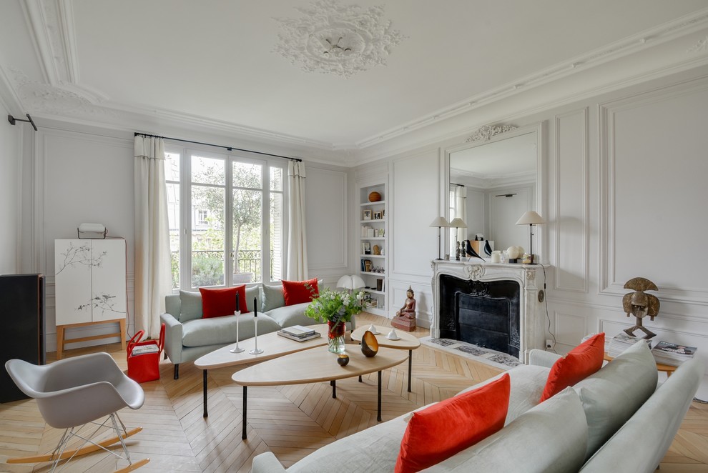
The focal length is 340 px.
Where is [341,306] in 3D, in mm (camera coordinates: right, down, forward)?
(-97, 547, 2646)

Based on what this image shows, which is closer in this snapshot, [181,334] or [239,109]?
[181,334]

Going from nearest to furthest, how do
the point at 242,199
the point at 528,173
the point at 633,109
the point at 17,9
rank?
the point at 17,9, the point at 633,109, the point at 528,173, the point at 242,199

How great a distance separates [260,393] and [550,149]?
385 centimetres

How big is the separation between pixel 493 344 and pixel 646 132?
8.70 ft

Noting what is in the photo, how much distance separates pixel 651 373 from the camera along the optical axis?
165cm

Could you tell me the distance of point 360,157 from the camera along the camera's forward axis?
6238 mm

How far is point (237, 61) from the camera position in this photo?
308 cm

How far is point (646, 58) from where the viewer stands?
293cm

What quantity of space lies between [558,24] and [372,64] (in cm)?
148

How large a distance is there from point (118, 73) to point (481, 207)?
422cm

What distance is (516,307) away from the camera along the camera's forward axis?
383 centimetres

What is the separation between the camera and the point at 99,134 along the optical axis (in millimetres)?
4270

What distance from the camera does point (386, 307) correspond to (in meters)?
5.76

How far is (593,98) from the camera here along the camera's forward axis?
11.1ft

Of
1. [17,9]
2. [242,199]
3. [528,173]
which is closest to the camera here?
[17,9]

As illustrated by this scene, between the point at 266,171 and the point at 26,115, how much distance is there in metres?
2.83

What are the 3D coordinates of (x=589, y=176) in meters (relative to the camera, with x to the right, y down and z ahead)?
(2.36, -0.60, 3.41)

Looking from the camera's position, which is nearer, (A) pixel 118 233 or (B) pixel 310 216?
(A) pixel 118 233

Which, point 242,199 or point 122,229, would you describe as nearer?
point 122,229

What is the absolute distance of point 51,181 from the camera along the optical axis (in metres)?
4.02

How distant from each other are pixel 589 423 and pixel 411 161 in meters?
4.41

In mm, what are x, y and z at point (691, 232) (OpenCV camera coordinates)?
(2829, -33, 2859)
